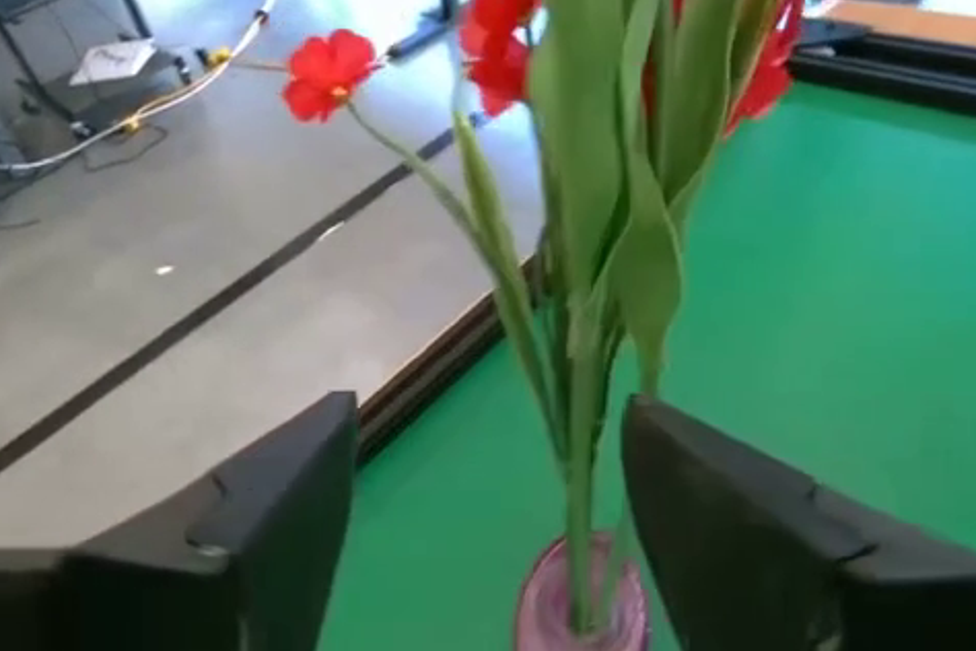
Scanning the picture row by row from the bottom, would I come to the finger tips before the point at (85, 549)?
no
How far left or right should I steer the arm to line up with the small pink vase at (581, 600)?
right: 3.7 cm
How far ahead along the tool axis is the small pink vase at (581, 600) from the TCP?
6.8 cm
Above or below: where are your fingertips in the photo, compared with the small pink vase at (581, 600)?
above
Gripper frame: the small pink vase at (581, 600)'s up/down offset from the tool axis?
down: 10.3 cm
